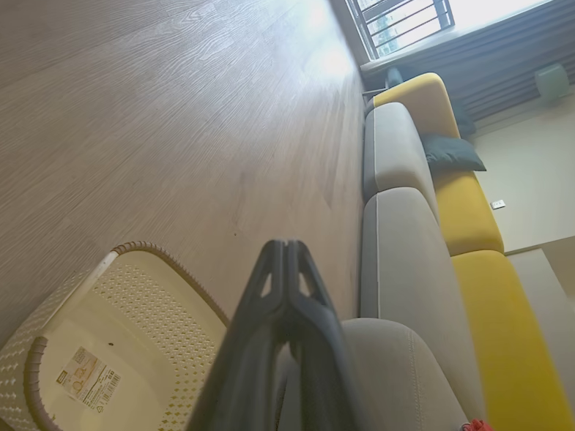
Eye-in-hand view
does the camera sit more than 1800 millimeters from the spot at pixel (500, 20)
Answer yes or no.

Yes

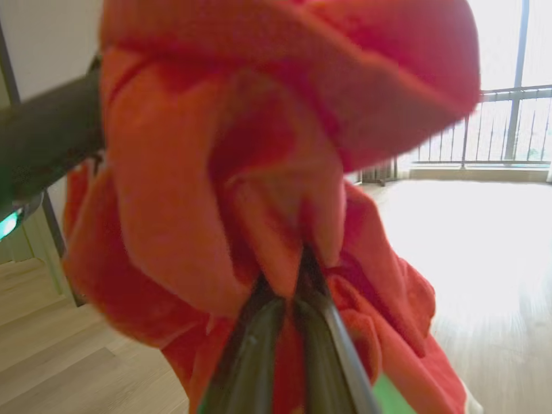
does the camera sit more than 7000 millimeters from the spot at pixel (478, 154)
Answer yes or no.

No

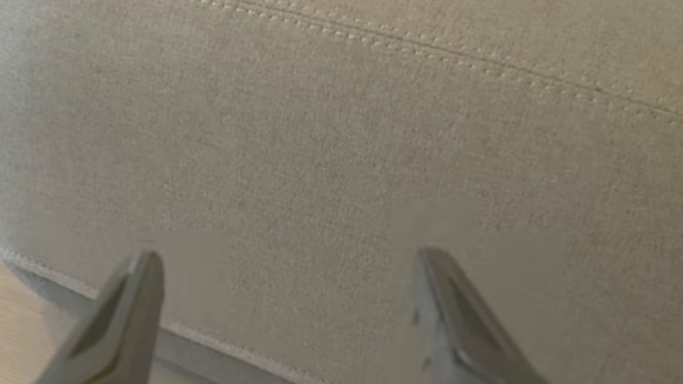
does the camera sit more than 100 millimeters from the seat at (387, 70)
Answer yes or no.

Yes

